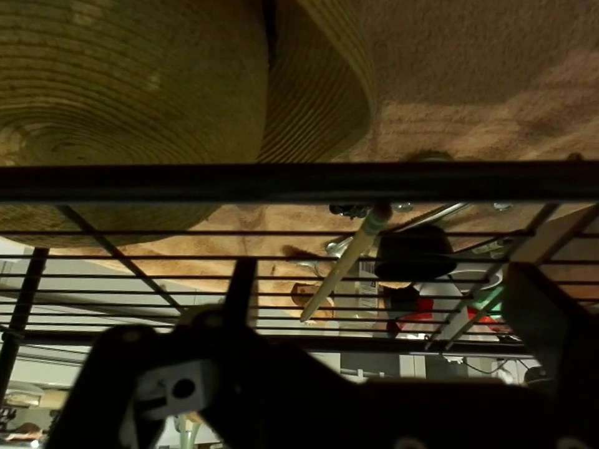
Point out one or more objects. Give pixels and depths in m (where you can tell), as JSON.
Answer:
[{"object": "wire shelf", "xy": [140, 183]}, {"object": "yellow pencil", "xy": [344, 267], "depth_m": 0.211}]

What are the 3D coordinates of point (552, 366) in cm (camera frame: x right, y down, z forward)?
(7.3, 4.1, 13.3)

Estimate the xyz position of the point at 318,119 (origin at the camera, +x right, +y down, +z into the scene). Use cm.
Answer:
(1.2, -6.9, 30.1)

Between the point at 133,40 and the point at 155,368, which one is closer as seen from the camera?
the point at 155,368

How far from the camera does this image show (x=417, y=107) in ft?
1.05

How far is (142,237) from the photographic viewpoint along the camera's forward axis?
212 millimetres

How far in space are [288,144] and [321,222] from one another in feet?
0.63

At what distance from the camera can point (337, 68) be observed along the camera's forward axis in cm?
26.2

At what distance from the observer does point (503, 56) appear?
0.906 ft

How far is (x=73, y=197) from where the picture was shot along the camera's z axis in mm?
163

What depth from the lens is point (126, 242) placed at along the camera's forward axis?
217 millimetres

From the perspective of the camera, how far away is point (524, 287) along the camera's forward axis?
0.15 meters

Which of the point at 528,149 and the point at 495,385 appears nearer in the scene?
the point at 495,385

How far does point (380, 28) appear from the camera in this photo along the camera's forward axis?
262 millimetres

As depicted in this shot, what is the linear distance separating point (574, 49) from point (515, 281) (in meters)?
0.19

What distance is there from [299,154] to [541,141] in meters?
0.18

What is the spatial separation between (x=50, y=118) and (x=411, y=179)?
142 mm

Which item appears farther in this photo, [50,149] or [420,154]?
[420,154]
